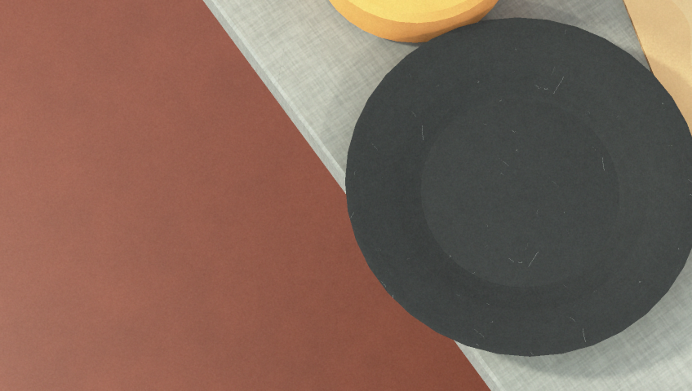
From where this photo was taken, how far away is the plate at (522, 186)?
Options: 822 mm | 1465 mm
822 mm

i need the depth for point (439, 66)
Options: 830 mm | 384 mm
830 mm

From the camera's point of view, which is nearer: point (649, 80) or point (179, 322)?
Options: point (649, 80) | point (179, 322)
point (649, 80)

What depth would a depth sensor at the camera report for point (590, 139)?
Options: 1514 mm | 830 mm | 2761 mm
830 mm

